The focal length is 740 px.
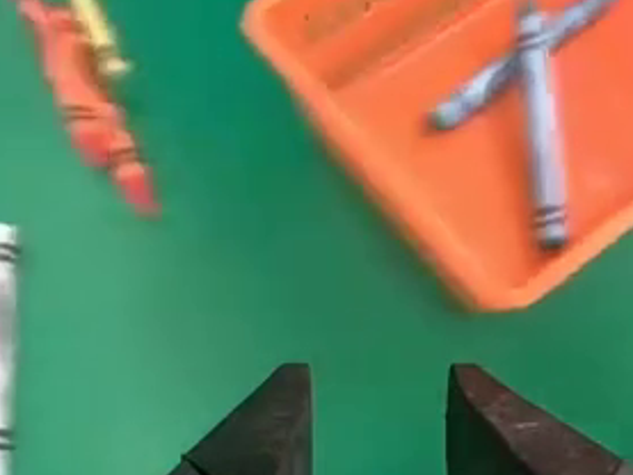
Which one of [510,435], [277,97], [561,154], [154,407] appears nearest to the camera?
[510,435]

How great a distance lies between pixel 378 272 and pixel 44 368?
0.361 feet

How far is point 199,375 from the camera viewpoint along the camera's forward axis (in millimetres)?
229

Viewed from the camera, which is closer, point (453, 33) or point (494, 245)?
point (494, 245)

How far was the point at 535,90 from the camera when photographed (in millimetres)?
244

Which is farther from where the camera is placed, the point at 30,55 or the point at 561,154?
the point at 30,55

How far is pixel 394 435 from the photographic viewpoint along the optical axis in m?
0.219

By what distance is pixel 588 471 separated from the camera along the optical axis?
2.81 inches

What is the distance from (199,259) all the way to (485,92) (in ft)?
0.362

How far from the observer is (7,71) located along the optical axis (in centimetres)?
27.9

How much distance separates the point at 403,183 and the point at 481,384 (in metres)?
0.097

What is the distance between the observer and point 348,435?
0.720ft

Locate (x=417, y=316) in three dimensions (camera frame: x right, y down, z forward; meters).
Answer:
(0.032, 0.025, 0.233)

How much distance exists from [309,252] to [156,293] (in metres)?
0.051

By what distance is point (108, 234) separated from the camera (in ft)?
0.820

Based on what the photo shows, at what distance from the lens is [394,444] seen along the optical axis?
21.8cm

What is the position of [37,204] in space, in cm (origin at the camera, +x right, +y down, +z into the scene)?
(-9.5, -1.1, 25.6)

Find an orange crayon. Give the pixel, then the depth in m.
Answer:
(83, 69), 0.269 m
